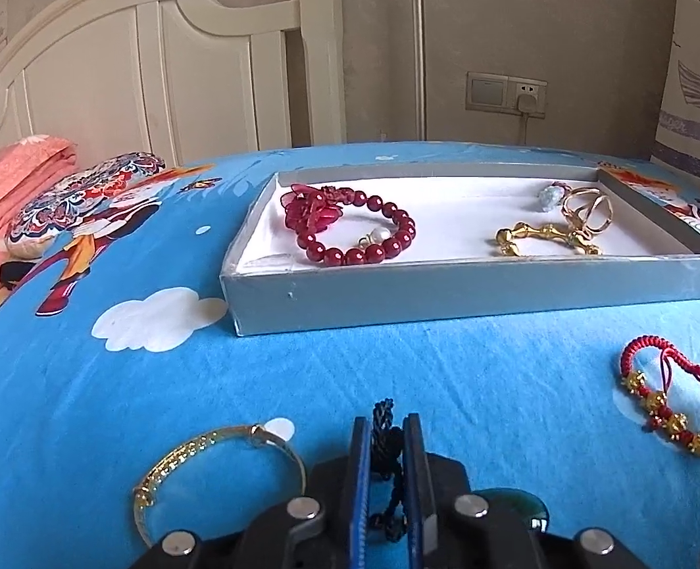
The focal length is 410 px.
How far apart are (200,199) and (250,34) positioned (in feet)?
2.029

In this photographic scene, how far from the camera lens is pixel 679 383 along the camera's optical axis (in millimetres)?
136

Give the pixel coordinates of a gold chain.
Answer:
[548, 232]

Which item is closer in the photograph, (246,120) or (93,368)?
(93,368)

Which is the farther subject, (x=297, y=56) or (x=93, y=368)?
(x=297, y=56)

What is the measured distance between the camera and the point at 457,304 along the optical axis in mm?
184

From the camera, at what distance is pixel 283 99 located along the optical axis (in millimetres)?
841

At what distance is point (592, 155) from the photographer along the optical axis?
0.534m

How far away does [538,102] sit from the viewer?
762mm

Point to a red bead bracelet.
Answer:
(353, 227)

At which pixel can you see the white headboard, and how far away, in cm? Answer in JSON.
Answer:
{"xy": [159, 68], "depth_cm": 84.4}

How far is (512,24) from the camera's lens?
691 mm

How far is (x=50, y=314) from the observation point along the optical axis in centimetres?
23.4

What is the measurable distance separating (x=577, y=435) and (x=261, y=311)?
0.143 metres

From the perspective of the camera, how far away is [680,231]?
22.0cm

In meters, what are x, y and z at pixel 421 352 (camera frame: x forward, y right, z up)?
(0.173, 0.031, -0.030)

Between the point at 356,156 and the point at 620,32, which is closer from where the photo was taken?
the point at 356,156

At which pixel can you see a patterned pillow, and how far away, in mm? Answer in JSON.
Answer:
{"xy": [86, 194], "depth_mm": 604}

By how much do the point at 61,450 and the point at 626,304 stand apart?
0.294m

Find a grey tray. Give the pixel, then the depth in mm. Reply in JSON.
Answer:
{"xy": [455, 293], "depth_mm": 180}

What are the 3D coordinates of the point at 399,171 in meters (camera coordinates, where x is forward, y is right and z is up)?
(0.323, 0.039, 0.093)

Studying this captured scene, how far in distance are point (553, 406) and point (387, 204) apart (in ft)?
0.609

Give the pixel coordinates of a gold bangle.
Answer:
(211, 469)
